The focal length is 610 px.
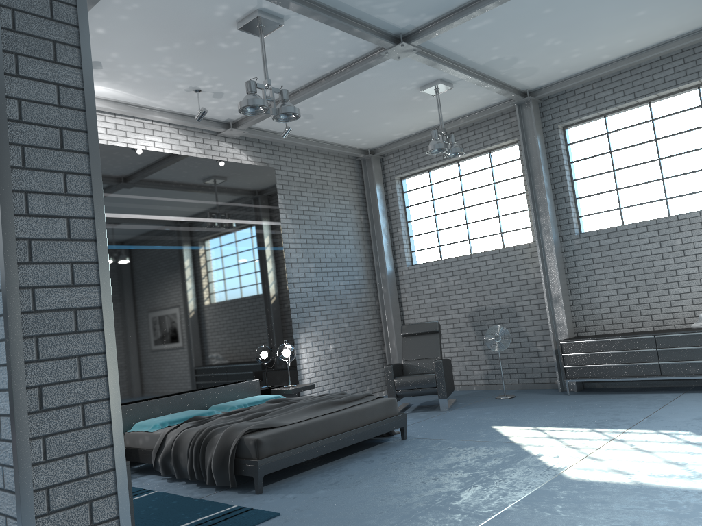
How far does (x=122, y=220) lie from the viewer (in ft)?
22.0

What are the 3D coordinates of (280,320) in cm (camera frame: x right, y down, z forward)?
(-94, 77, 818)

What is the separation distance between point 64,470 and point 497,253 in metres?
7.63

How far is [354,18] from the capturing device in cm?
559

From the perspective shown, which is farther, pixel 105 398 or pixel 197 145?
pixel 197 145

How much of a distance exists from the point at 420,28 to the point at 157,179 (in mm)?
3438

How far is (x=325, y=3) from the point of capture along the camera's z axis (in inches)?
209

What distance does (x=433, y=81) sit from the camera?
24.2 feet

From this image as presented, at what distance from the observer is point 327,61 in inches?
254

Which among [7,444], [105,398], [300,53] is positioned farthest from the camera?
[300,53]

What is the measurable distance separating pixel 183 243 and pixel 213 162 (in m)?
1.19

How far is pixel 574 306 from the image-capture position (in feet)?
26.3

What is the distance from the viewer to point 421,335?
8370mm

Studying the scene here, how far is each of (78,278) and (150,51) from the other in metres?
4.51

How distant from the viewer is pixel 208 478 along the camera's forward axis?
4.96m

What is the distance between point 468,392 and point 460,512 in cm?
527

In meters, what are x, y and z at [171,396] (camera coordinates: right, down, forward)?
(-1.98, 1.47, 6.68)

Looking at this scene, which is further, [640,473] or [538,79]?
[538,79]

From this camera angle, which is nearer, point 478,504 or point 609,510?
point 609,510

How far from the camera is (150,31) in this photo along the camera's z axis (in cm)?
541

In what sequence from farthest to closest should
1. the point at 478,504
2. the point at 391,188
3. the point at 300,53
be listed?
the point at 391,188 > the point at 300,53 > the point at 478,504

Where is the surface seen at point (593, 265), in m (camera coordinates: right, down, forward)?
(3.13, 0.03, 7.85)

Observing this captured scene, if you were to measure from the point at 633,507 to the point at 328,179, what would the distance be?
695 cm
